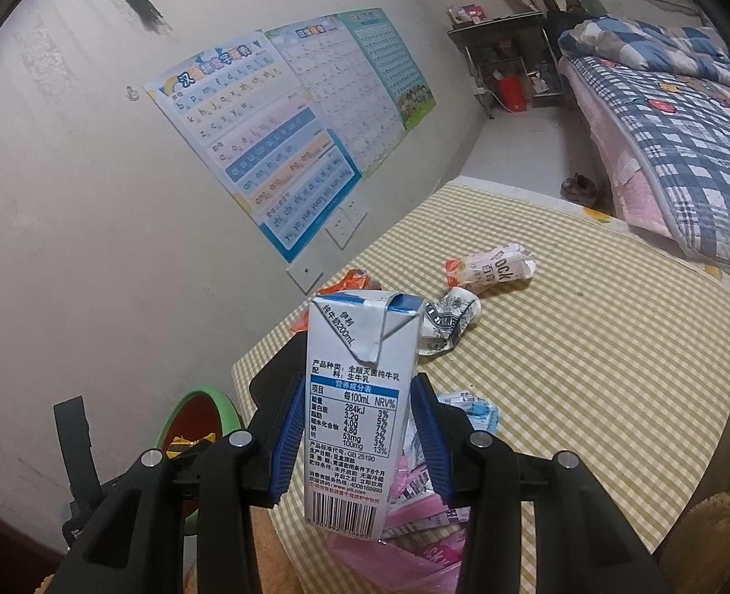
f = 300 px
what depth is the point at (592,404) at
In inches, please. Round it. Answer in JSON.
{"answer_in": 7}

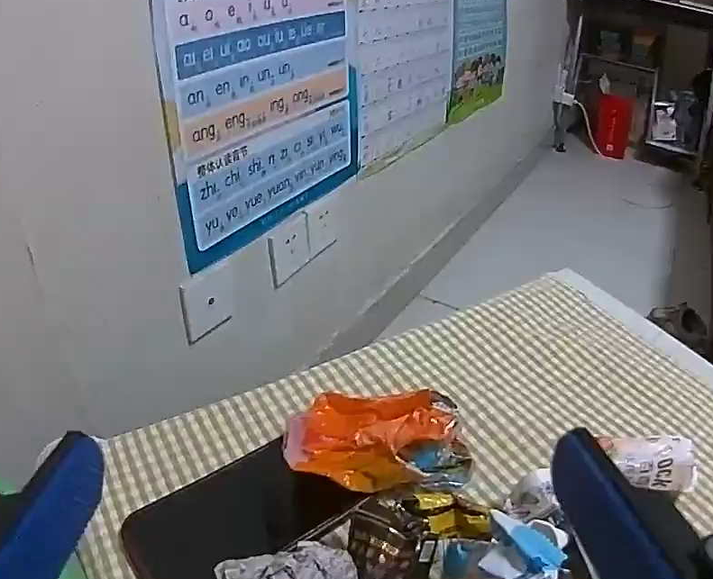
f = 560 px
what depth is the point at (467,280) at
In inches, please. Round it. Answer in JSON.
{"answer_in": 55}

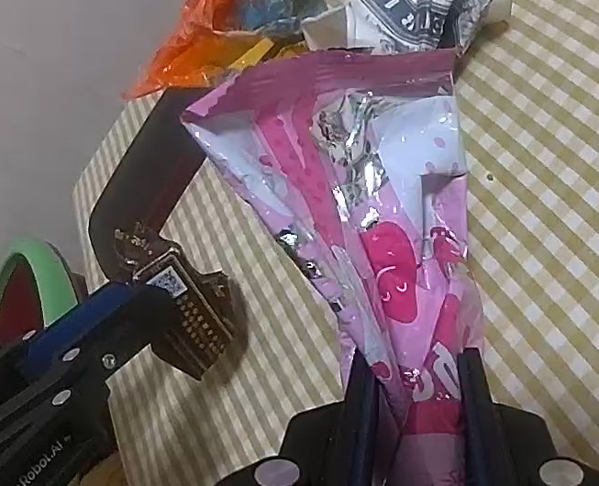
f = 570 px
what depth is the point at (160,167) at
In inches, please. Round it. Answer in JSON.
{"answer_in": 14}

